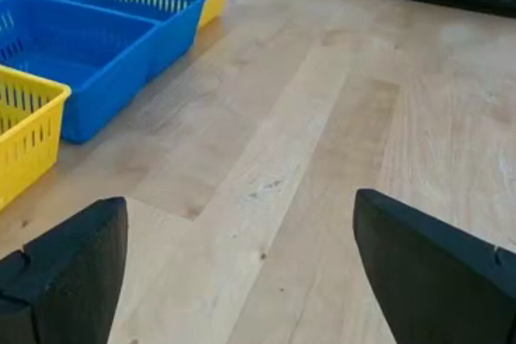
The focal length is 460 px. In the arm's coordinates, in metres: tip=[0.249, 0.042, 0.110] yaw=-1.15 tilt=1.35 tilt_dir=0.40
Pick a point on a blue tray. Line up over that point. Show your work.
Blue tray: pixel (76, 44)
Spot straight below the gripper: below the image
Error right in the image ~ -0.111 m
Error up in the image ~ 0.297 m
Image right, in the arm's axes = (cos(yaw), sin(yaw)) = (cos(-1.15), sin(-1.15)) = (0.408, -0.913)
Image up, in the arm's axes = (-sin(yaw), cos(yaw)) = (0.913, 0.408)
Move = error right * image right + error up * image up = -0.111 * (0.408, -0.913) + 0.297 * (0.913, 0.408) = (0.226, 0.223) m
New position = tip + move = (0.249, 0.042) + (0.226, 0.223) = (0.475, 0.265) m
Distance to move = sqrt(0.226**2 + 0.223**2) = 0.317 m
Lined up before the move (within 0.02 m)? 0.317 >= 0.02, so no
